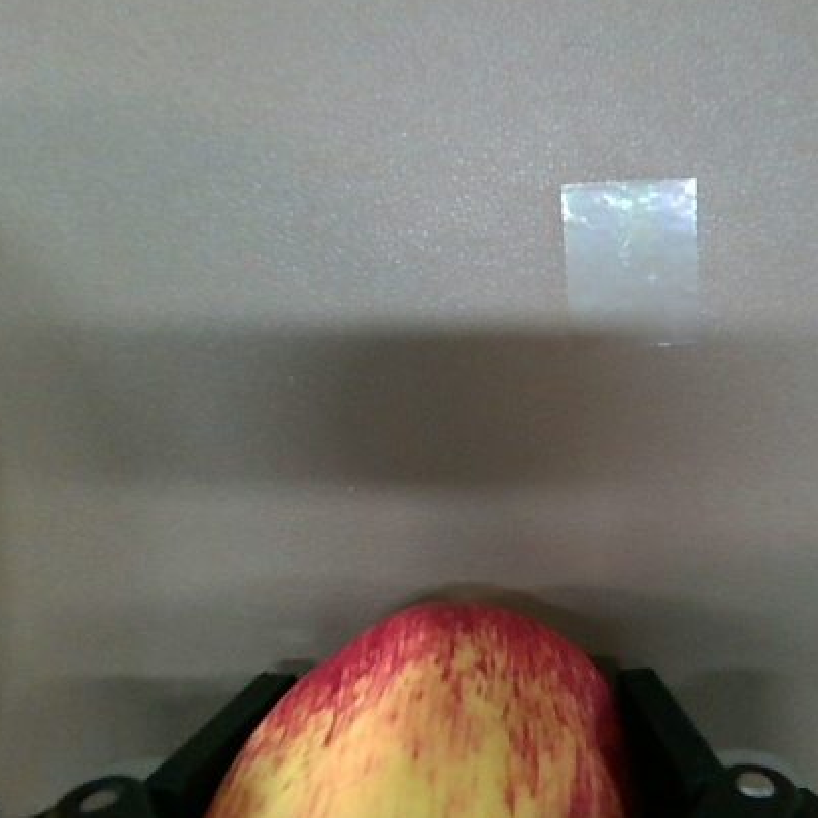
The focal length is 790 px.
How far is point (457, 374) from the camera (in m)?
0.141
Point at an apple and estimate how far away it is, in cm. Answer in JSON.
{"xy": [451, 746], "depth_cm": 10.7}
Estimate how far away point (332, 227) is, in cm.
13.8
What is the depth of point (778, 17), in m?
0.132
